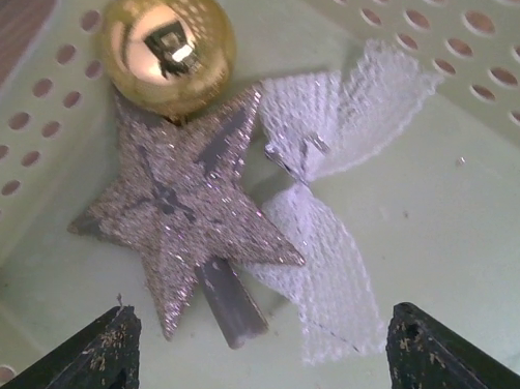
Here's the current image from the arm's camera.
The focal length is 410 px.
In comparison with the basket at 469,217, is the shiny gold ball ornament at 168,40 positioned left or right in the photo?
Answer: Left.
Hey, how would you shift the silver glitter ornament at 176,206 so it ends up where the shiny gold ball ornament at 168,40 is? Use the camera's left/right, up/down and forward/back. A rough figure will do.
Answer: Left: 0.00 metres, up: 0.06 metres and back: 0.01 metres.
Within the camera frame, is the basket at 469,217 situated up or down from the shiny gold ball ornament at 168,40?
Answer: Down.
